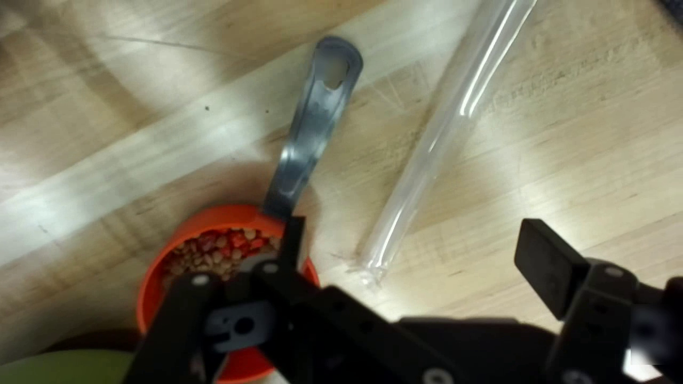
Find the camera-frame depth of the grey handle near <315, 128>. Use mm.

Roughly 167 mm from the viewpoint.

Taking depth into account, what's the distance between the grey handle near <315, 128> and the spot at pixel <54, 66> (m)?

Somewhere around 0.108 m.

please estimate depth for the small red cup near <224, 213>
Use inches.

7.0 in from the camera.

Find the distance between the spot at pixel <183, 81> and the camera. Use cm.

It's roughly 16.3 cm from the lens.

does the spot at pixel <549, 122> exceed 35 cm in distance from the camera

no

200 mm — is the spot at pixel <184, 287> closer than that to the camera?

yes

